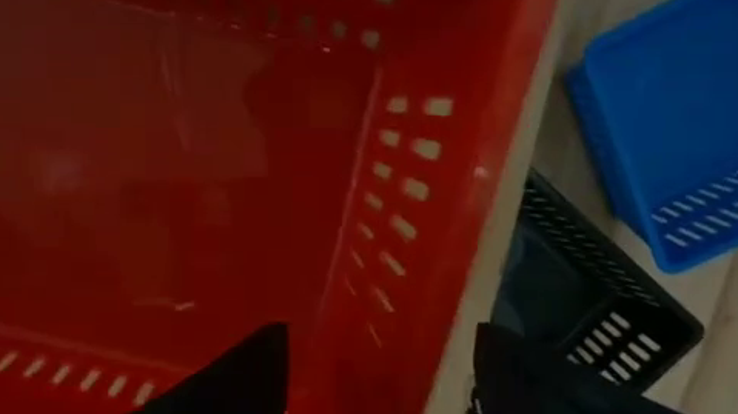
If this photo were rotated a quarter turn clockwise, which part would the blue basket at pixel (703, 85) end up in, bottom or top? Bottom
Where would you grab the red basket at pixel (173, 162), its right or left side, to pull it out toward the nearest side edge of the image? Left
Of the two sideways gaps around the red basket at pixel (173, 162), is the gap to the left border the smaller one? Yes
